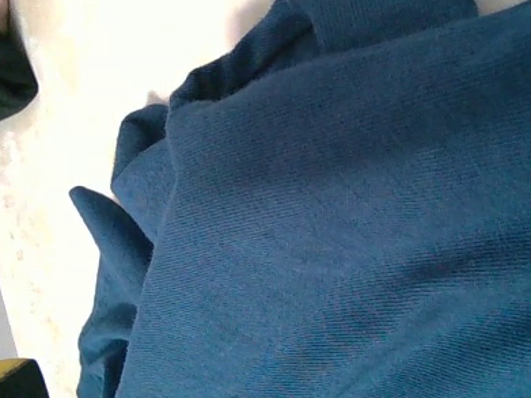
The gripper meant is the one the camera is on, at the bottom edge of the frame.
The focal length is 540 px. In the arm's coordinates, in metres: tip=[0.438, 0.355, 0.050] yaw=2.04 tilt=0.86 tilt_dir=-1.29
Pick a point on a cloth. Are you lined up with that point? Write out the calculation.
Cloth: at (412, 204)
Where the gripper would land if lowered vertically: (391, 337)
Gap right in the image ≈ 0.006 m
Gap up in the image ≈ 0.030 m
Image right, in the arm's axes = (cos(yaw), sin(yaw)) = (cos(2.04), sin(2.04)) = (-0.452, 0.892)
Image up, in the arm's axes = (-sin(yaw), cos(yaw)) = (-0.892, -0.452)
Move = gap right · image right + gap up · image up = 0.006 · (-0.452, 0.892) + 0.030 · (-0.892, -0.452) = (-0.029, -0.008) m
Goal = tip + move = (0.438, 0.355) + (-0.029, -0.008) = (0.409, 0.347) m
Distance to move = √((-0.029)² + (-0.008)²) = 0.030 m
Lined up (within 0.02 m)? 0.030 ≥ 0.02, so no
